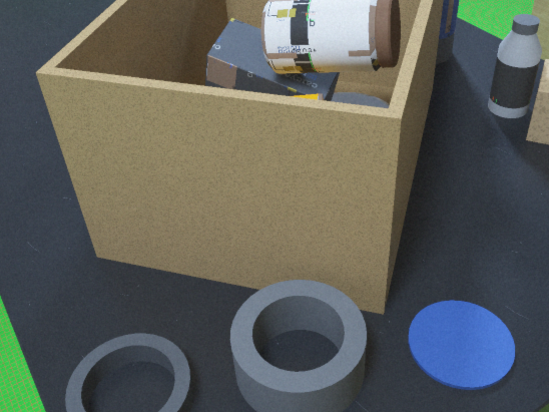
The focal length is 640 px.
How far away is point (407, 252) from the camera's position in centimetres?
65.8

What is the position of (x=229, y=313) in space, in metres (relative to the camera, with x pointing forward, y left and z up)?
(0.613, 0.042, -0.101)

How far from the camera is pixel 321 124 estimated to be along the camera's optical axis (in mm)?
478

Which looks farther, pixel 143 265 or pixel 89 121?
pixel 143 265

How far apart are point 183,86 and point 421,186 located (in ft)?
1.112

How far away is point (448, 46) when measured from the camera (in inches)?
36.21

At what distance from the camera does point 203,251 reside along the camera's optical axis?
618 millimetres

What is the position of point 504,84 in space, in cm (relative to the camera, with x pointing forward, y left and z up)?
(79.5, -28.8, 15.2)

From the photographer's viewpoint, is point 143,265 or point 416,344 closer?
point 416,344

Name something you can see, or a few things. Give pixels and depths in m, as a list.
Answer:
- jar (332, 31): 0.622 m

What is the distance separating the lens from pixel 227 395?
0.549 metres

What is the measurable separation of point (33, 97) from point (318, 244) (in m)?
0.552

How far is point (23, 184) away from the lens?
0.772 m

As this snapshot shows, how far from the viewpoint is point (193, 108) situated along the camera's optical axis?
50.4 centimetres

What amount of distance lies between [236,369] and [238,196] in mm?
143

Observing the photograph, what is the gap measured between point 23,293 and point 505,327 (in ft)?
1.512

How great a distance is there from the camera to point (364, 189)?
1.666 feet
